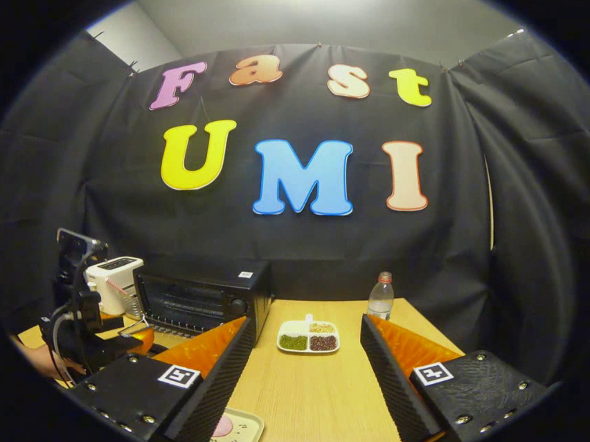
(1) Locate the oven with one point.
Solution: (202, 302)
(2) The surface at (260, 147) is less than 2 metres from camera, true?
Solution: yes
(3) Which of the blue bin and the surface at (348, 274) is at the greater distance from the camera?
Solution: blue bin not visible
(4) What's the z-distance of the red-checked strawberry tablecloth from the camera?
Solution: red-checked strawberry tablecloth not visible
(5) From this vantage point, how far off is the surface at (327, 93)?
Solution: 0.742 metres
